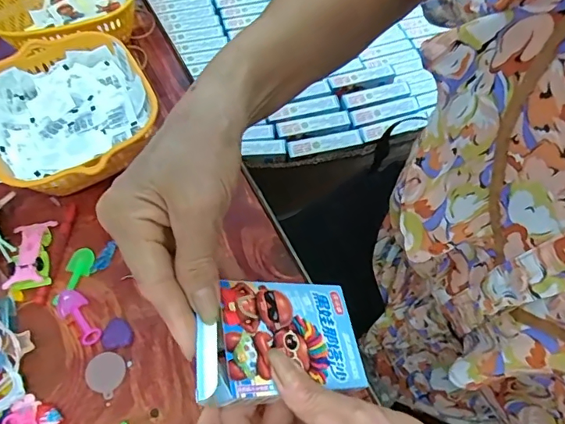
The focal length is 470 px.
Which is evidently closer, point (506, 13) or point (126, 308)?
point (506, 13)

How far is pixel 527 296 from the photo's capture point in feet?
0.750

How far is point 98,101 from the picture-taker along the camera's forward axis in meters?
0.417

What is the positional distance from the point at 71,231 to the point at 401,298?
28.5 centimetres

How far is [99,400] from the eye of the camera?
34.7cm

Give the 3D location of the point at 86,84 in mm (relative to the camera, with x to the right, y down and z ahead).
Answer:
(-175, -114, 426)

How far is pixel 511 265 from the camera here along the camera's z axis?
240 millimetres

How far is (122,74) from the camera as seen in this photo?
1.418 feet

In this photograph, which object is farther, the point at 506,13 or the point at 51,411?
the point at 51,411

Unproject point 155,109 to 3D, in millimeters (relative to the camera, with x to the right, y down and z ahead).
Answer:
(-104, -84, 390)

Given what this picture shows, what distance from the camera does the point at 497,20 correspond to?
20.1 centimetres

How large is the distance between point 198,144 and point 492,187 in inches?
5.86

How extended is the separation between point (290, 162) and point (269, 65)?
0.948ft

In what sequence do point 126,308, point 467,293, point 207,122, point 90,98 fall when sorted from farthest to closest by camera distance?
point 90,98, point 126,308, point 467,293, point 207,122

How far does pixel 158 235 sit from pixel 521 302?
0.185 meters

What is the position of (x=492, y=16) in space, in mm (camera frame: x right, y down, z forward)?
(92, -85, 203)

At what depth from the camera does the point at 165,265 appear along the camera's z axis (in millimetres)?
241

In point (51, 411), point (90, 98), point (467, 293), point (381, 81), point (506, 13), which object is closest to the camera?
point (506, 13)

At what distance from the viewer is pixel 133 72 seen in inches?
16.08

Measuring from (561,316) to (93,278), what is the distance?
0.328 meters

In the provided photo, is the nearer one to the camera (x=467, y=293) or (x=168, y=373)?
(x=467, y=293)

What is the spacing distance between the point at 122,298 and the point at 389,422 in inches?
9.53

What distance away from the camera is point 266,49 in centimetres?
27.4
